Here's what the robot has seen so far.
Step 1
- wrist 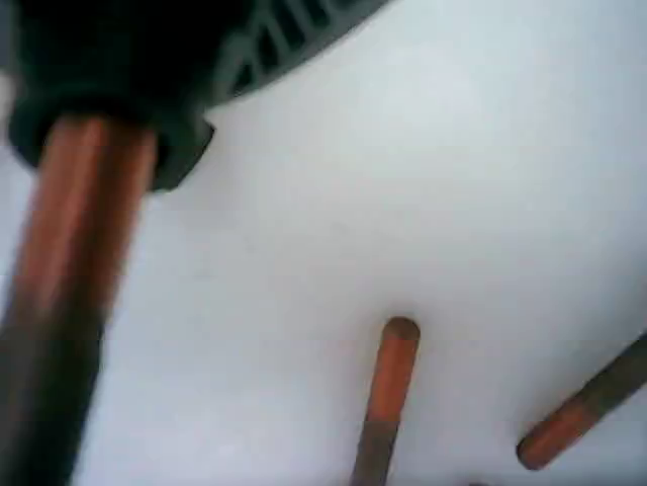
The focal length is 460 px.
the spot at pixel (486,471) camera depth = 20.2 cm
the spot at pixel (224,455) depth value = 19.7 cm
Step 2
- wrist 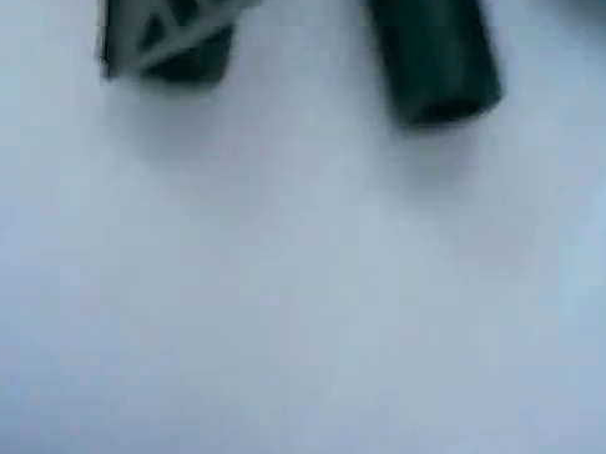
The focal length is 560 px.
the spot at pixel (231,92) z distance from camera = 20.0 cm
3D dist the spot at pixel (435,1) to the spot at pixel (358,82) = 3.9 cm
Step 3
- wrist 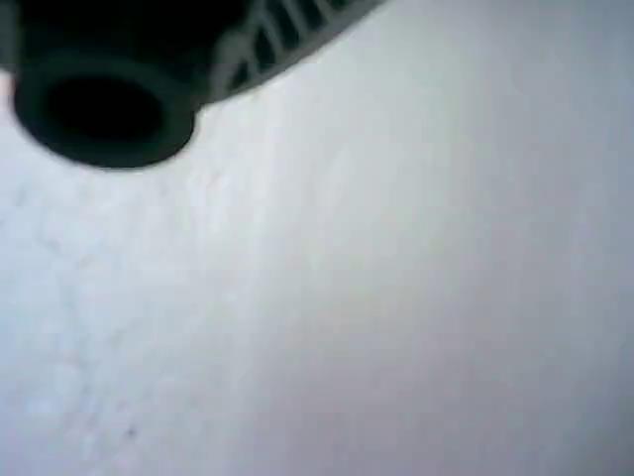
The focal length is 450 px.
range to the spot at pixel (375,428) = 25.9 cm
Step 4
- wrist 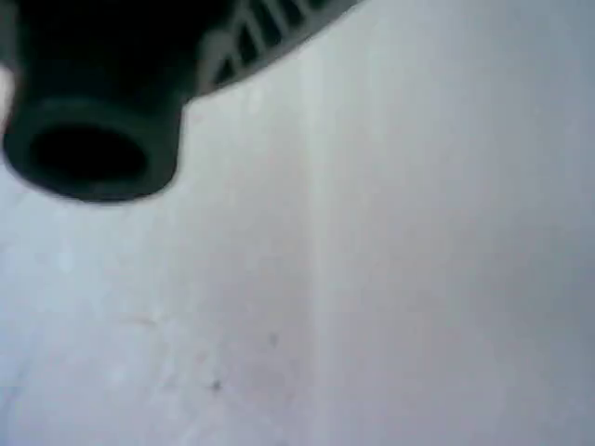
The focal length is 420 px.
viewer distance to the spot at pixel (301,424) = 22.4 cm
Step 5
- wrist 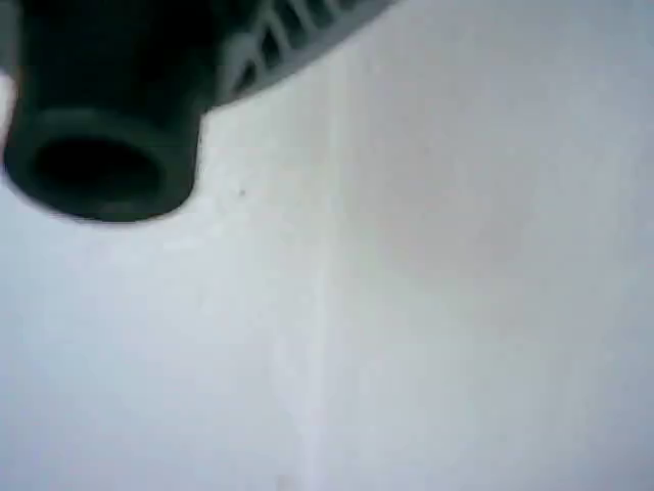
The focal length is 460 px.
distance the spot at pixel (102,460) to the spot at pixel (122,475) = 1.4 cm
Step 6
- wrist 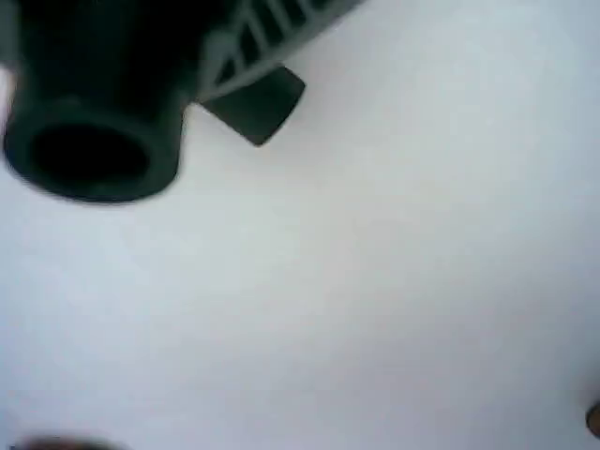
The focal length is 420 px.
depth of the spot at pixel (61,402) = 18.3 cm
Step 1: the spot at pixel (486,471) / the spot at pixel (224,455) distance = 11.4 cm
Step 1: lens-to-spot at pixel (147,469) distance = 19.6 cm
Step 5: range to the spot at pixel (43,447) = 25.2 cm
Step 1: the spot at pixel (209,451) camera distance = 19.7 cm
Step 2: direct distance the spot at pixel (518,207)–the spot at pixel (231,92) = 11.3 cm
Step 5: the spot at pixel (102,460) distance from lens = 24.8 cm
